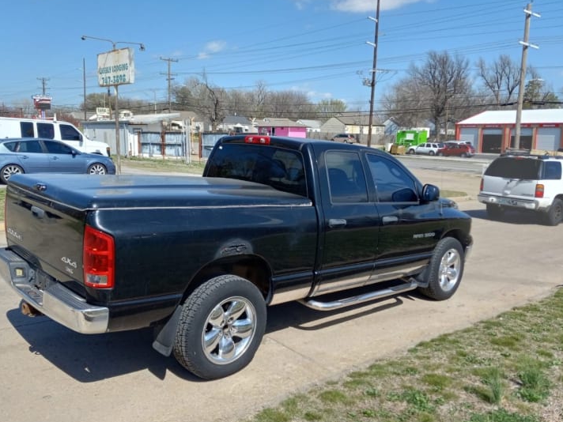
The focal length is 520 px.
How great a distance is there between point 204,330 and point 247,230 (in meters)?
0.82

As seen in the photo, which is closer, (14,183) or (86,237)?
(86,237)

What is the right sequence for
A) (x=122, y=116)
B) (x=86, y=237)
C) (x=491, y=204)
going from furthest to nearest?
(x=122, y=116) > (x=491, y=204) > (x=86, y=237)

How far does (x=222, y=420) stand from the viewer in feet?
11.2

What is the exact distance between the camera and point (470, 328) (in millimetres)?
5363

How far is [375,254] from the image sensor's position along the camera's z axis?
5.25 m

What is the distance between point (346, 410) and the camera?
3552mm

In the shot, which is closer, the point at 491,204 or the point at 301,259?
the point at 301,259

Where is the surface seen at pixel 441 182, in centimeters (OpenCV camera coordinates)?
(809, -146, 2622)

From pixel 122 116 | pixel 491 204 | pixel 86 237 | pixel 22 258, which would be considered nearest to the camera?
pixel 86 237

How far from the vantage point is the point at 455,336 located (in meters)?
5.11

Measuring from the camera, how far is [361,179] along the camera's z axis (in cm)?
522

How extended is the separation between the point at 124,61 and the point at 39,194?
21.0 meters

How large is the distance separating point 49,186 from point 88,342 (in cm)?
158

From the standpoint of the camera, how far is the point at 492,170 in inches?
547

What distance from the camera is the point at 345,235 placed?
4.82 m

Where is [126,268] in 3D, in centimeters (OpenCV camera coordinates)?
(-101, 37, 335)

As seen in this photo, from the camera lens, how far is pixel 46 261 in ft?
12.5

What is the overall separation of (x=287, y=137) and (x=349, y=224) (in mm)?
1094

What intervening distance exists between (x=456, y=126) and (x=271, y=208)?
2826 inches

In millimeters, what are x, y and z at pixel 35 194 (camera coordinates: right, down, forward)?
(-1866, -123, 3898)

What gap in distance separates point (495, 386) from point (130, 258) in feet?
9.07

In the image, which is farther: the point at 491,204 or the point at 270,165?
the point at 491,204
